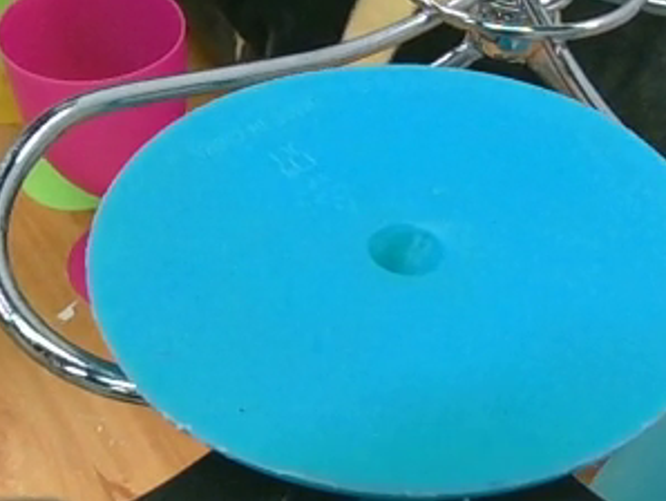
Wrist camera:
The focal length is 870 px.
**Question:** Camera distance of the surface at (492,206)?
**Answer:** The depth of the surface at (492,206) is 10.9 centimetres.

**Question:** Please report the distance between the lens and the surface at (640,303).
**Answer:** In camera coordinates, the surface at (640,303) has a depth of 9.6 centimetres.

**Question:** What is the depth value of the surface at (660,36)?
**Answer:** The distance from the camera to the surface at (660,36) is 34.8 centimetres.

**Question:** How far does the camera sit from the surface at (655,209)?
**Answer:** Along the camera's viewing axis, the surface at (655,209) is 10.6 centimetres out.

